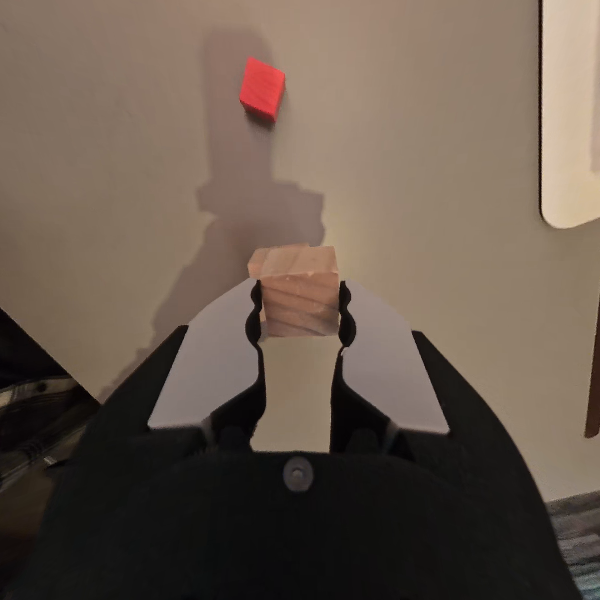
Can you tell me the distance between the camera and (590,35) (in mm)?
178

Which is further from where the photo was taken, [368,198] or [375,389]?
[368,198]

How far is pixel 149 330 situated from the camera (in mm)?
271

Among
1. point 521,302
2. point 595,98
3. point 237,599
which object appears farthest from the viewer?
point 521,302

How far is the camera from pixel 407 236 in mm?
238

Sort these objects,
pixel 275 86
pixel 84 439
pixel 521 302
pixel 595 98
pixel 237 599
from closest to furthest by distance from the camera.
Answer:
pixel 237 599 → pixel 84 439 → pixel 275 86 → pixel 595 98 → pixel 521 302

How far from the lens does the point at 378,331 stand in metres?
0.09

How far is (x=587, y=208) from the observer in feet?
0.74

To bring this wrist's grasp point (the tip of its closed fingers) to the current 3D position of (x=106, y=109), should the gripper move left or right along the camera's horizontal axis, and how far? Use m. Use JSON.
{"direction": "left", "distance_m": 0.146}

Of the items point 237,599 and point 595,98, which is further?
point 595,98

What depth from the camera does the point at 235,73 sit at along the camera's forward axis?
18.4 cm

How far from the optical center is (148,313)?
0.860 ft

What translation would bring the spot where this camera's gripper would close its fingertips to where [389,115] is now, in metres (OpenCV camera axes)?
(0.070, -0.136, 0.054)

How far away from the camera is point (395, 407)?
0.216 ft

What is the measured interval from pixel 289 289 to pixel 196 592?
10.1 centimetres

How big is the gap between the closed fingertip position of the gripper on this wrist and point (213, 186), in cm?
13.5

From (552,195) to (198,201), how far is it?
0.31m

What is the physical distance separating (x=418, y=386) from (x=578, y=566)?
389.0 cm

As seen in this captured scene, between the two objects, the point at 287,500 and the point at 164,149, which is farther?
the point at 164,149

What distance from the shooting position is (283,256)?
0.14 m

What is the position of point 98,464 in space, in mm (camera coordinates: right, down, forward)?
(-43, 35, 53)

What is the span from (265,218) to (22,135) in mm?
194

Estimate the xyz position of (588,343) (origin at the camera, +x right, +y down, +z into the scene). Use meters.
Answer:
(0.339, 0.051, 0.295)

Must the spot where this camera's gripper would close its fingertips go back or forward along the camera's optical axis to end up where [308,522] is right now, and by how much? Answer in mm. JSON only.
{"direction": "back", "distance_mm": 101}

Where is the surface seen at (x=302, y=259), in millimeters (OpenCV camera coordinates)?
(1, -21, 133)

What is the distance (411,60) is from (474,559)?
265 millimetres

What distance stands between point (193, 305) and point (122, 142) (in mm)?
147
